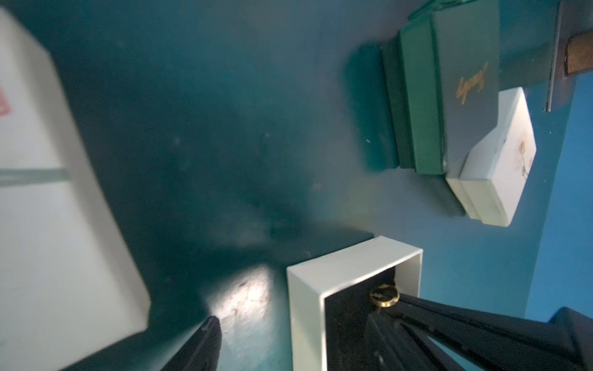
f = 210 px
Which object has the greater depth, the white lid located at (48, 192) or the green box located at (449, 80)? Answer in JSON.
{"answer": "green box"}
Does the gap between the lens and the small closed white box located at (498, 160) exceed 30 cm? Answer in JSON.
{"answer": false}
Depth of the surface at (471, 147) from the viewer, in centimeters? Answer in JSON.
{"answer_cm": 14.5}
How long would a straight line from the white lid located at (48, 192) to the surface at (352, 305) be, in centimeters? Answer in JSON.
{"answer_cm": 14.6}
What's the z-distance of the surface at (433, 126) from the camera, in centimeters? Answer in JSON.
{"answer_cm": 12.7}
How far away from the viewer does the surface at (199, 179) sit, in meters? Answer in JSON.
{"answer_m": 0.091}
